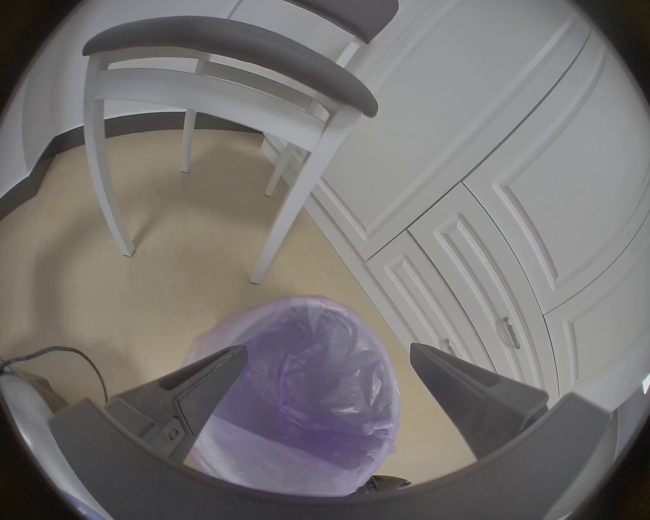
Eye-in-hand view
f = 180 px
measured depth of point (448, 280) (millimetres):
400
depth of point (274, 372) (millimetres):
253
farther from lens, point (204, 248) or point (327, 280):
point (327, 280)
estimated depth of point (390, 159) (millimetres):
414
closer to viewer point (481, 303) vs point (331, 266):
point (481, 303)
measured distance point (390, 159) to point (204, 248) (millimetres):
544
